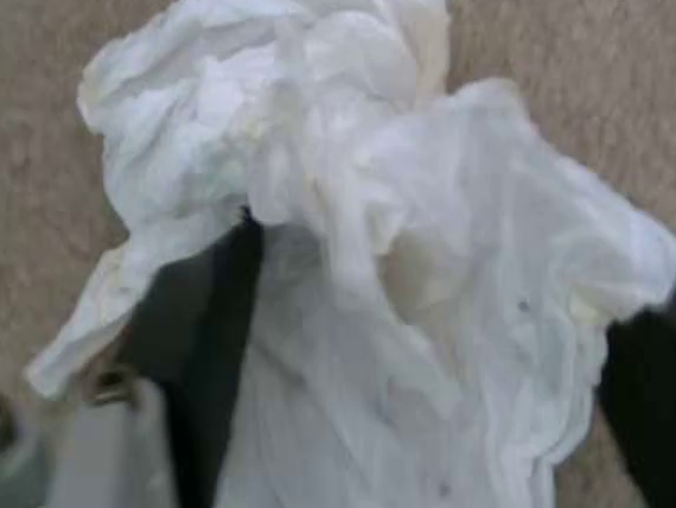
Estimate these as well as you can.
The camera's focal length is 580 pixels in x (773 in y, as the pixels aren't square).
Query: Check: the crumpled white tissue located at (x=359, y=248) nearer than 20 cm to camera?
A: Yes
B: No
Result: A
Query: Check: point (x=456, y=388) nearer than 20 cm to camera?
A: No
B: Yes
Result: B
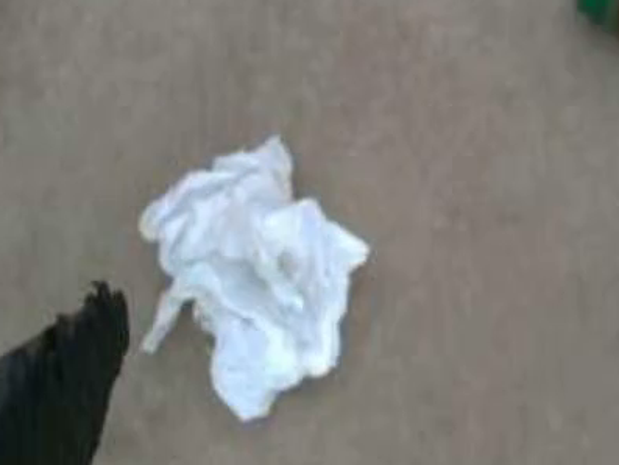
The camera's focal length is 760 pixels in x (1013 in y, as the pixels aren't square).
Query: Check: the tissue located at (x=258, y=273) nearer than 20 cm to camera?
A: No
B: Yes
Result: A
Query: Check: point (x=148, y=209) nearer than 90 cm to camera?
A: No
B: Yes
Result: B
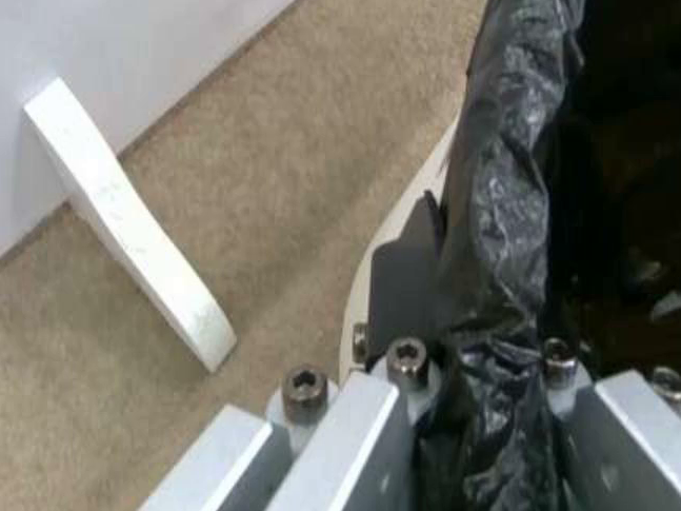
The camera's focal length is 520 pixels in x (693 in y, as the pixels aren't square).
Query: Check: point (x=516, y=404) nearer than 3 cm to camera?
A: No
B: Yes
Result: A
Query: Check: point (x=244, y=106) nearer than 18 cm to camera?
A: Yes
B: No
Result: B
